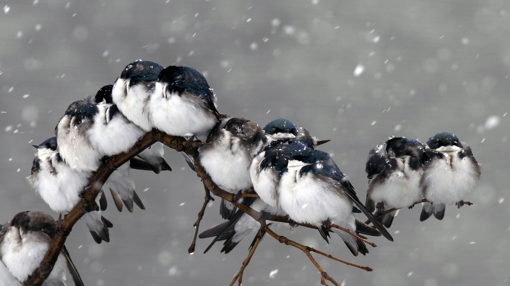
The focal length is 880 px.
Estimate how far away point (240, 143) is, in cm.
89.4
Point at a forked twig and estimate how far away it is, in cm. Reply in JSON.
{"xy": [238, 277], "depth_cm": 83.9}
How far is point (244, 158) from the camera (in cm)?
89.8
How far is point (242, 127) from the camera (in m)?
0.90
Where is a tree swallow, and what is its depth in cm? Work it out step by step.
Position in the image: (319, 194)
Edge pixels: (282, 152), (367, 250)
Apparent size = sqrt((367 - 282)^2 + (250 - 152)^2) = 130 px
True size: about 12.2 cm
Depth = focal length * true size / apparent size = 880 * 12.2 / 130 = 82.6 cm
